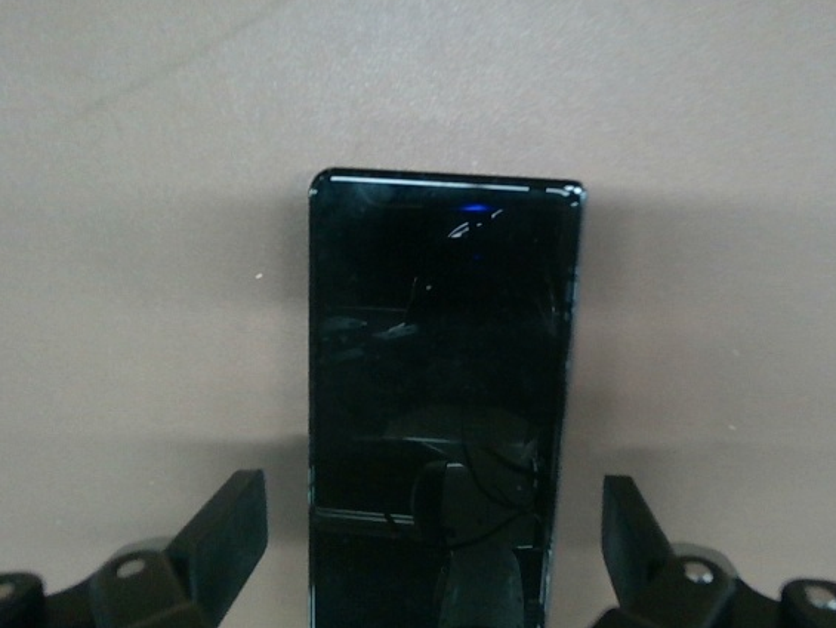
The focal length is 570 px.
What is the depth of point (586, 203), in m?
0.154
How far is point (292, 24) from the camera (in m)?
0.146
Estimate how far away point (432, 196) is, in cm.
14.0
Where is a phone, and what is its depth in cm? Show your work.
Position in the image: (441, 273)
Endpoints: (309, 400), (564, 400)
Span in pixels = 564 - 309 = 255 px
Actual span ~ 6.8 cm
Distance from the camera = focal length * actual span / span in pixels = 570 * 6.8 / 255 = 15.2 cm
